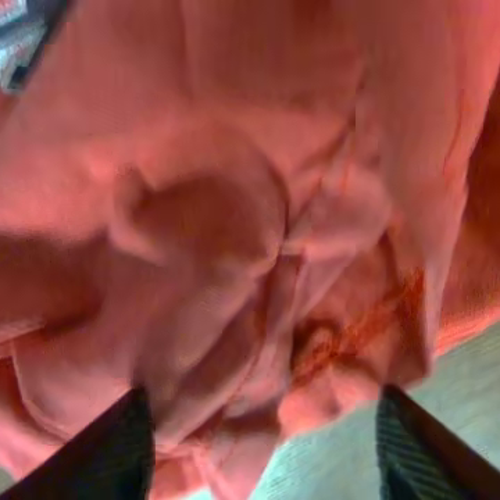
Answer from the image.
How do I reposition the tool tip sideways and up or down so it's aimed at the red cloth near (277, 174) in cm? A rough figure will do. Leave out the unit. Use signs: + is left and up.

0, 5

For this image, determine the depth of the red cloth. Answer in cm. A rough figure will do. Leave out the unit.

9

